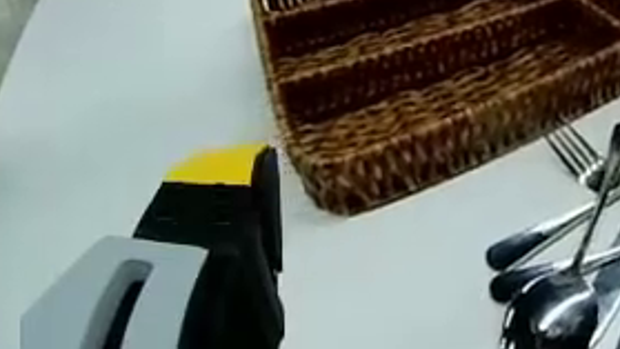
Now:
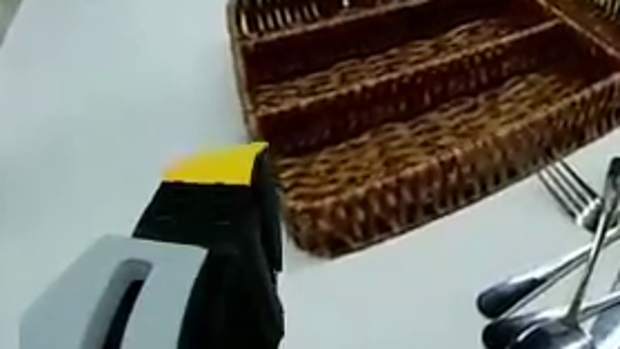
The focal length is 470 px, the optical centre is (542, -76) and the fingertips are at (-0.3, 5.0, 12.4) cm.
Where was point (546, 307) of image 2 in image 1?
[551, 261]
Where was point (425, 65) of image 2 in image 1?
[439, 35]
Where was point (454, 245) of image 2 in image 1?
[465, 200]
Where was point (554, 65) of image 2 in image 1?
[562, 36]
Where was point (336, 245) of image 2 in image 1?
[354, 203]
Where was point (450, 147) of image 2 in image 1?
[462, 109]
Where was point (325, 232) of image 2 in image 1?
[345, 188]
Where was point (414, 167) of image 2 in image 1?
[429, 126]
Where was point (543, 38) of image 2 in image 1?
[551, 11]
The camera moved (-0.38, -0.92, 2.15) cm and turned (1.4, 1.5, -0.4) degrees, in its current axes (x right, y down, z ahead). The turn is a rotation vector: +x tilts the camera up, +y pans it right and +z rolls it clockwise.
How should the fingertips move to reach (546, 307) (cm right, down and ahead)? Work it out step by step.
Same point in image 1: (551, 261)
Lens distortion: too large to triangulate
Depth ≈ 18.5 cm
Right of the camera ≈ 0.2 cm
Down from the camera ≈ 20.0 cm
From the fingertips = (right, down, depth) - fingertips = (0.2, 20.0, 18.5) - (-0.3, 5.0, 12.4) = (0.5, 15.0, 6.1) cm
Between the fingers? no
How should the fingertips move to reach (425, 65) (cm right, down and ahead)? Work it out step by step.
Same point in image 1: (439, 35)
Lens distortion: too large to triangulate
Depth ≈ 31.3 cm
Right of the camera ≈ -8.2 cm
Down from the camera ≈ 9.9 cm
From the fingertips = (right, down, depth) - fingertips = (-8.2, 9.9, 31.3) - (-0.3, 5.0, 12.4) = (-7.9, 4.9, 18.9) cm
Between the fingers? no
